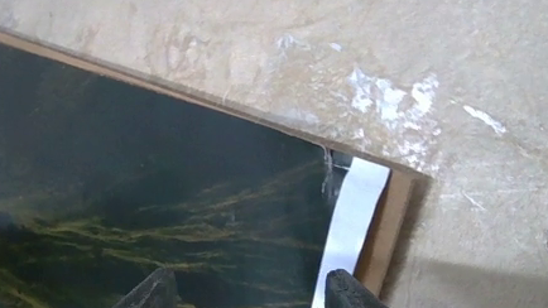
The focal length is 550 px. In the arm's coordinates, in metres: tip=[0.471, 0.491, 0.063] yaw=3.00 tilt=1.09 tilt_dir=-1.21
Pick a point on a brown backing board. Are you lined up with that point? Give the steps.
Brown backing board: at (399, 209)
Spot straight below the gripper: (333, 271)
Gap right in the picture ≈ 0.026 m
Gap up in the picture ≈ 0.020 m
Picture right, in the arm's axes = (cos(yaw), sin(yaw)) = (cos(3.00), sin(3.00)) = (-0.990, 0.141)
Picture up, in the arm's axes = (-sin(yaw), cos(yaw)) = (-0.141, -0.990)
Move = gap right * picture right + gap up * picture up = 0.026 * (-0.990, 0.141) + 0.020 * (-0.141, -0.990) = (-0.029, -0.016) m
Target = tip + move = (0.471, 0.491) + (-0.029, -0.016) = (0.442, 0.475) m
Length of the move = sqrt((-0.029)^2 + (-0.016)^2) = 0.033 m
Lined up (within 0.02 m)? 0.033 >= 0.02, so no
